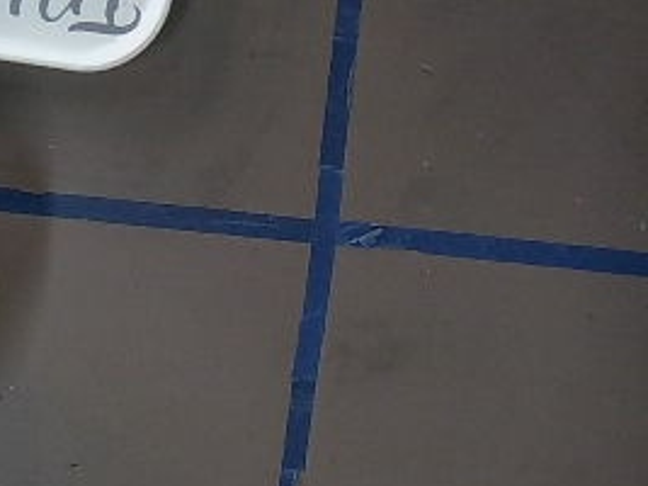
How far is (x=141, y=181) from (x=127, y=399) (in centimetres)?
9.1

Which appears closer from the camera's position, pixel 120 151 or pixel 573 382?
pixel 120 151

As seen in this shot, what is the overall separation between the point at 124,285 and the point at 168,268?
0.02 metres

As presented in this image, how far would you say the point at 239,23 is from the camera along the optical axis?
0.45 metres

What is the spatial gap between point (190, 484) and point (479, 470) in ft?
0.40

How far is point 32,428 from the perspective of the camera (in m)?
0.46

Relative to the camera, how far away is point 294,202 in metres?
0.46

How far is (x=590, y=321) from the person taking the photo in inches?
18.86

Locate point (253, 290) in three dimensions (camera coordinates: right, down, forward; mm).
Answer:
(-29, 19, 464)

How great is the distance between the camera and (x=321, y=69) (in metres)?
0.46

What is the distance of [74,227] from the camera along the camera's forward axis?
0.45 meters

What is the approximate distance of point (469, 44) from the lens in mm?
462

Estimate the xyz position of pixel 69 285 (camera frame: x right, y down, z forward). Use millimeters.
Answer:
(-104, 17, 455)

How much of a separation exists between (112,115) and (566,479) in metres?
0.24

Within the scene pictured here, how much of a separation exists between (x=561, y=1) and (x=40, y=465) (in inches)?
11.13

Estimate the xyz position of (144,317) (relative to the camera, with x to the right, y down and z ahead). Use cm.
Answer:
(-7.4, 3.0, 46.0)

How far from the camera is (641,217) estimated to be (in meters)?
0.48

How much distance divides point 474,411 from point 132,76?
19.7 centimetres

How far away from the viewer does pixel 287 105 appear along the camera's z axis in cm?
45.7
